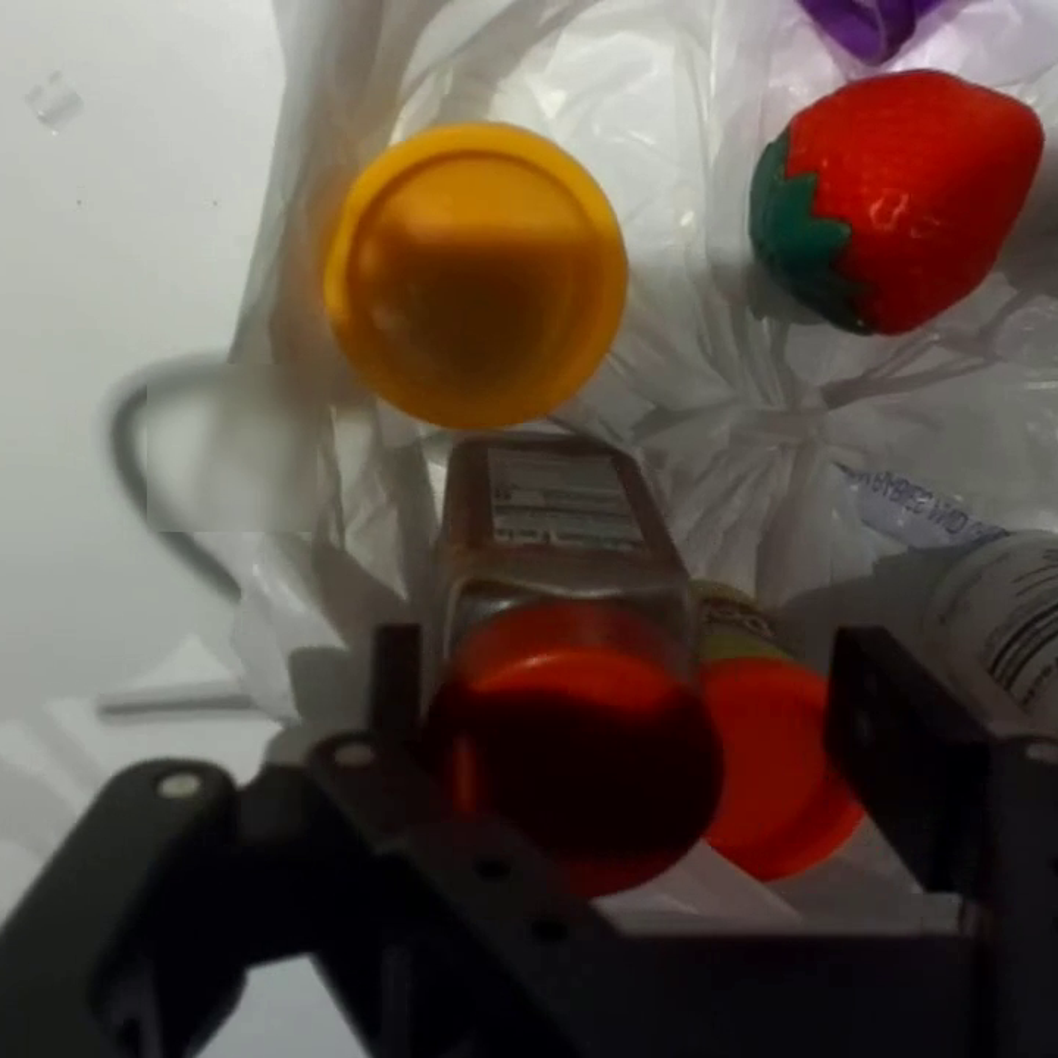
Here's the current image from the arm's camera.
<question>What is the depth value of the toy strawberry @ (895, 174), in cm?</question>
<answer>18.5 cm.</answer>
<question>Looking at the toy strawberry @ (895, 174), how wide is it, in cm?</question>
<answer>4.4 cm.</answer>
